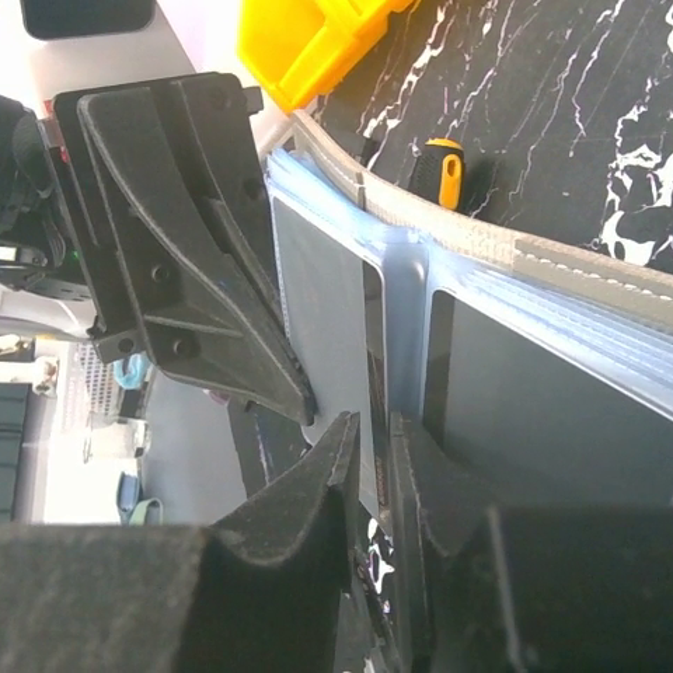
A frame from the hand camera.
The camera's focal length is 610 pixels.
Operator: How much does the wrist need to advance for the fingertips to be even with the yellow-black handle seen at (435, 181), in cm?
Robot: About 18.2 cm along the axis.
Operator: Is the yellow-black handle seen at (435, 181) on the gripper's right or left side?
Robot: It's right for the yellow-black handle seen at (435, 181).
